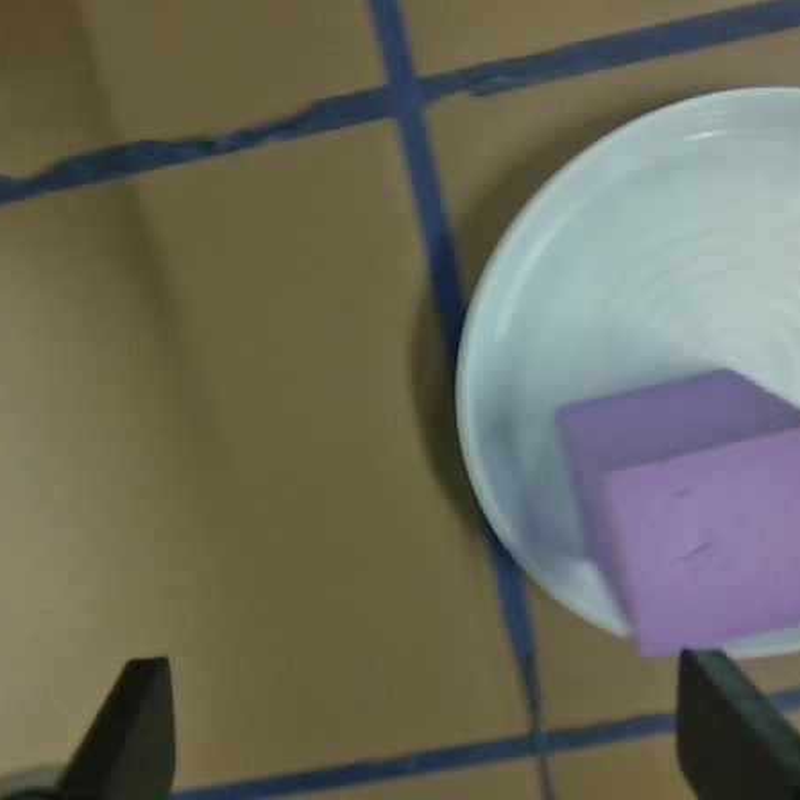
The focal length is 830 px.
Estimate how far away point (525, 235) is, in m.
0.272
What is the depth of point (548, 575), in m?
0.294
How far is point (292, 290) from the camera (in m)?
0.285
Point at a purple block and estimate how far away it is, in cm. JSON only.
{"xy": [702, 476], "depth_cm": 23.1}
